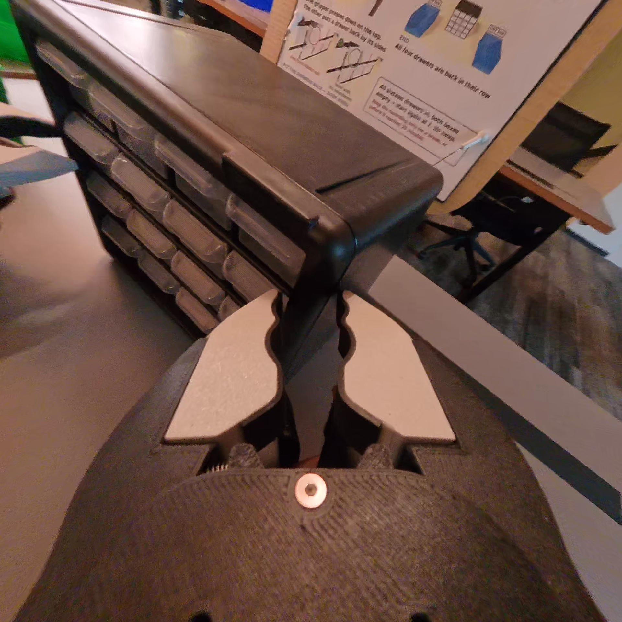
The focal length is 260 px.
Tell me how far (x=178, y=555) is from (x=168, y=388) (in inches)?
1.66

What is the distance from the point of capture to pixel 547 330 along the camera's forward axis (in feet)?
6.116

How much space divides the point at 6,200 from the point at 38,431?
0.620 ft

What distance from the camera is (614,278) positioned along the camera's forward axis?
9.701 ft

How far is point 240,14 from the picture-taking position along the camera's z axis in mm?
1517

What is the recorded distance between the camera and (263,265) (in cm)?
15.3

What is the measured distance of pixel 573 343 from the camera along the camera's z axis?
1864 millimetres

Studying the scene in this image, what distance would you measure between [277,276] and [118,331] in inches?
8.49

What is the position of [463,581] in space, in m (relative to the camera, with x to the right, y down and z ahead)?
(0.023, 0.041, 0.040)

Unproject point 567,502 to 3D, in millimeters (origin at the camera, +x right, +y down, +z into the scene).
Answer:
(301, 226, 307)

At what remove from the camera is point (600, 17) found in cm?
20.4

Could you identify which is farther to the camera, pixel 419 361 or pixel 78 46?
pixel 78 46

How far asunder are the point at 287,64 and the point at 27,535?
1.701 ft

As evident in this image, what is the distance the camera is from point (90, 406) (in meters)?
0.222

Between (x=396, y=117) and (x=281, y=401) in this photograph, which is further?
(x=396, y=117)

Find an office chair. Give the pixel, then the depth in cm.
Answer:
(471, 242), 188.5 cm

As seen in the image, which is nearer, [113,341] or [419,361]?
[419,361]

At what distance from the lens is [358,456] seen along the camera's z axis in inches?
10.41
